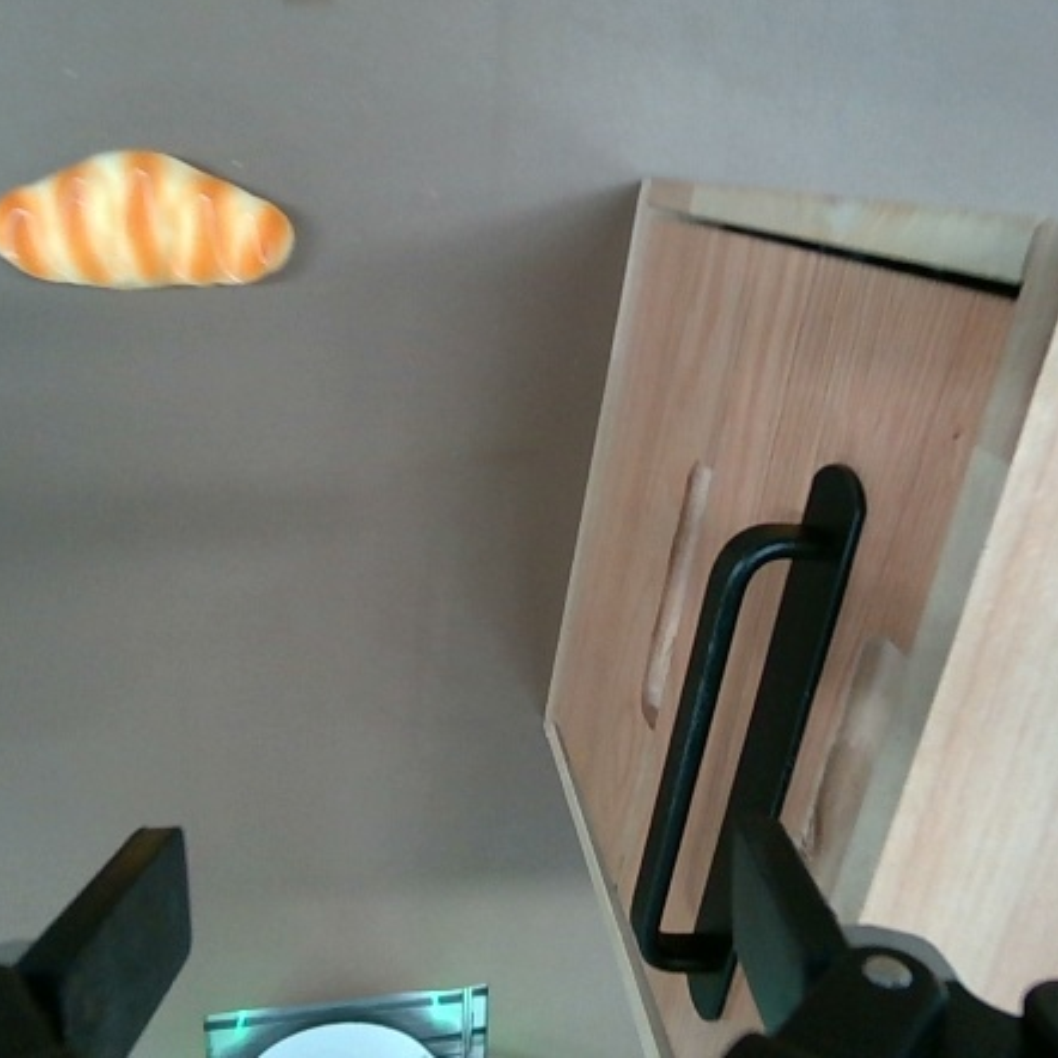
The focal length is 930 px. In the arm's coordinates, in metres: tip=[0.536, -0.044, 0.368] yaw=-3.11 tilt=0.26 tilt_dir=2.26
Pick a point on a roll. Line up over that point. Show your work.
Roll: at (137, 221)
Where the gripper would land: (388, 354)
Error right in the image ≈ -0.110 m
Error up in the image ≈ 0.076 m
Image right, in the arm's axes = (cos(yaw), sin(yaw)) = (cos(-3.11), sin(-3.11)) = (-1.000, -0.032)
Image up, in the arm's axes = (-sin(yaw), cos(yaw)) = (0.032, -1.000)
Move = error right × image right + error up × image up = -0.110 × (-1.000, -0.032) + 0.076 × (0.032, -1.000) = (0.112, -0.072) m
Goal = tip + move = (0.536, -0.044) + (0.112, -0.072) = (0.648, -0.116) m
Length of the move = √(0.112² + (-0.072)²) = 0.133 m
Lined up already (within 0.02 m)? 0.133 ≥ 0.02, so no
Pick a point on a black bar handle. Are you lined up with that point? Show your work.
Black bar handle: at (700, 702)
Where the gripper would land: (388, 354)
Error right in the image ≈ 0.085 m
Error up in the image ≈ -0.059 m
Image right, in the arm's axes = (cos(yaw), sin(yaw)) = (cos(-3.11), sin(-3.11)) = (-1.000, -0.032)
Image up, in the arm's axes = (-sin(yaw), cos(yaw)) = (0.032, -1.000)
Move = error right × image right + error up × image up = 0.085 × (-1.000, -0.032) + (-0.059) × (0.032, -1.000) = (-0.087, 0.056) m
Goal = tip + move = (0.536, -0.044) + (-0.087, 0.056) = (0.449, 0.012) m
Length of the move = √((-0.087)² + 0.056²) = 0.103 m
Lined up (within 0.02 m)? 0.103 ≥ 0.02, so no
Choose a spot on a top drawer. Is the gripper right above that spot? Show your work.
Top drawer: at (733, 386)
Where the gripper would land: (388, 354)
Error right in the image ≈ 0.129 m
Error up in the image ≈ 0.017 m, ignoring height (the point only appears below the landing spot because of the viewpoint)
Image right, in the arm's axes = (cos(yaw), sin(yaw)) = (cos(-3.11), sin(-3.11)) = (-1.000, -0.032)
Image up, in the arm's axes = (-sin(yaw), cos(yaw)) = (0.032, -1.000)
Move = error right × image right + error up × image up = 0.129 × (-1.000, -0.032) + 0.017 × (0.032, -1.000) = (-0.128, -0.021) m
Goal = tip + move = (0.536, -0.044) + (-0.128, -0.021) = (0.408, -0.065) m
Length of the move = √((-0.128)² + (-0.021)²) = 0.130 m
Lined up (within 0.02 m)? 0.130 ≥ 0.02, so no
